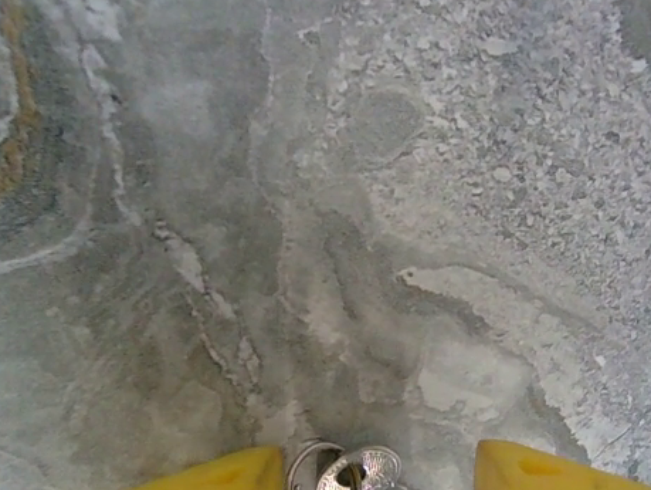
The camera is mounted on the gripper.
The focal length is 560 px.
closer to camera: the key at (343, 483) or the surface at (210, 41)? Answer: The surface at (210, 41)
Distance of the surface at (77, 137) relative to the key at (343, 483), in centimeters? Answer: About 7.0 cm
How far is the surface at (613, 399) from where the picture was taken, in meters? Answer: About 0.114 m
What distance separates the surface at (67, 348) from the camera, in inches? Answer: About 3.1 in
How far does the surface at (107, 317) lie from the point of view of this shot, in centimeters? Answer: About 8.0 cm
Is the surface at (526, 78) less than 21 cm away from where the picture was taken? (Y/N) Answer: Y
